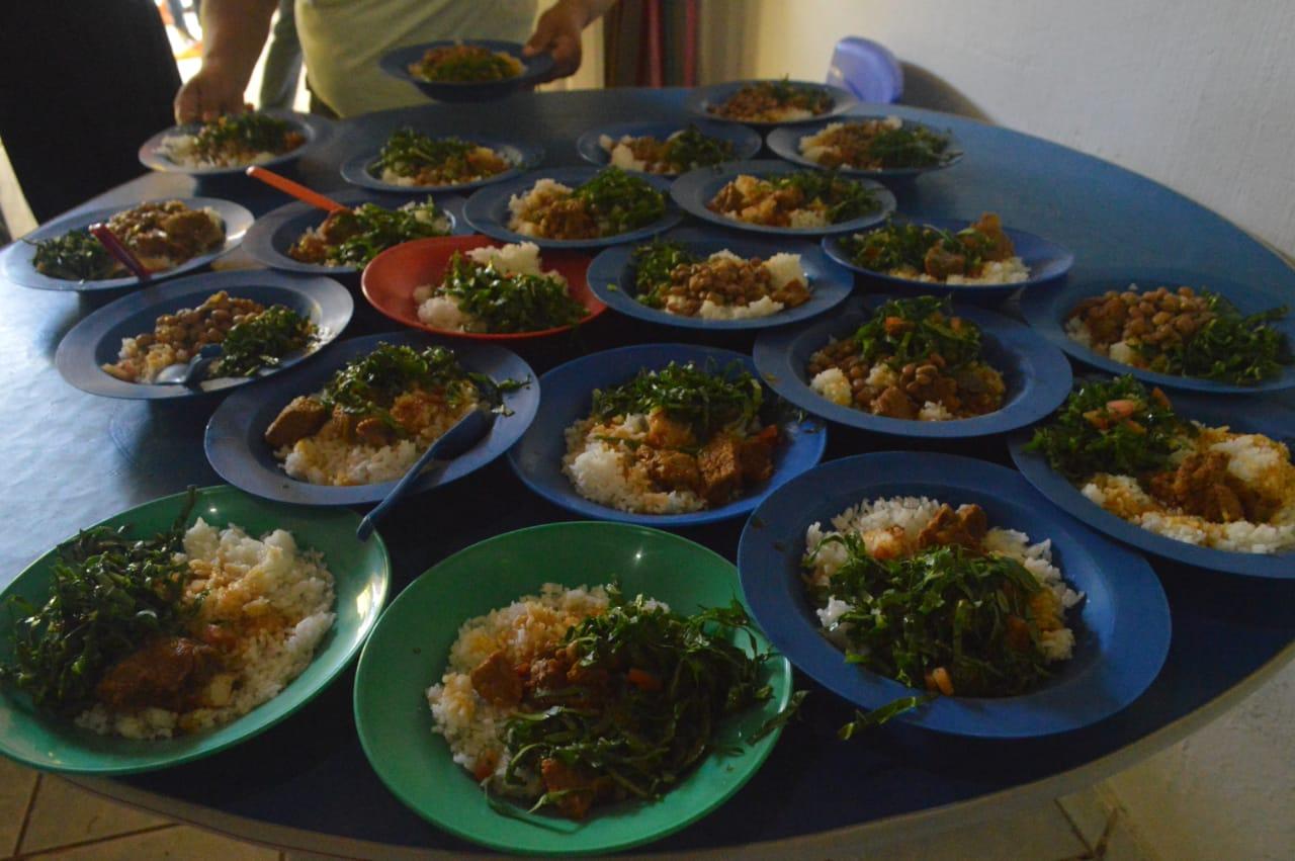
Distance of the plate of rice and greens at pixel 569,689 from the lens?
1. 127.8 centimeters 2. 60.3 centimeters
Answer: 2. 60.3 centimeters
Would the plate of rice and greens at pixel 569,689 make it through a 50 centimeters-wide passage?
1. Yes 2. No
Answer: 1. Yes
